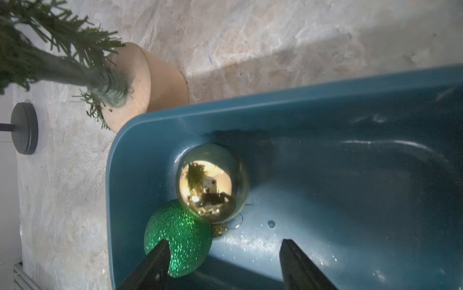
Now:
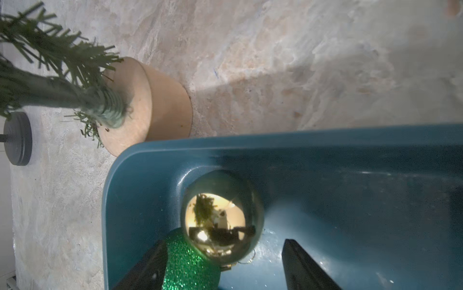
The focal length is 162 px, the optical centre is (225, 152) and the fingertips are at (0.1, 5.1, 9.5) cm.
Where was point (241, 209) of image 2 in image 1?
[228, 175]
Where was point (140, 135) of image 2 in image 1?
[140, 113]
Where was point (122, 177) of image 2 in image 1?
[123, 150]
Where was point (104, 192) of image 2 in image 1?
[107, 166]
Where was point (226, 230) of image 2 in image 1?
[215, 194]
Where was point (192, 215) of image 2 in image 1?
[185, 182]
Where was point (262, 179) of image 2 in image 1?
[251, 156]
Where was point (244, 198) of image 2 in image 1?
[232, 166]
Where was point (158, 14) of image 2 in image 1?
[157, 6]
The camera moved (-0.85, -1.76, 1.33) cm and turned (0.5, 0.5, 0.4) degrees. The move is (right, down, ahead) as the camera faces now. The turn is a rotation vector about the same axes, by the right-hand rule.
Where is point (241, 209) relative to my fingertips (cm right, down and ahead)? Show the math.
Match in image 1: (228, 175)
Lens distortion: small, but non-square pixels can throw off triangulation
Depth by eye ≈ 9.5 cm
Right of the camera ≈ 0.9 cm
Down from the camera ≈ 3.1 cm
From the fingertips = (right, down, depth) - fingertips = (0.9, 3.1, 9.5) - (0.1, 5.1, 9.5) = (0.8, -2.0, 0.0) cm
Between the fingers? maybe
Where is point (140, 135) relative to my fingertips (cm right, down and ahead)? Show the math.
Match in image 1: (140, 113)
Lens distortion: small, but non-square pixels can throw off triangulation
Depth by eye ≈ 12.9 cm
Right of the camera ≈ -6.7 cm
Down from the camera ≈ -1.2 cm
From the fingertips = (right, down, depth) - fingertips = (-6.7, -1.2, 12.9) - (0.1, 5.1, 9.5) = (-6.8, -6.3, 3.4) cm
Between the fingers? no
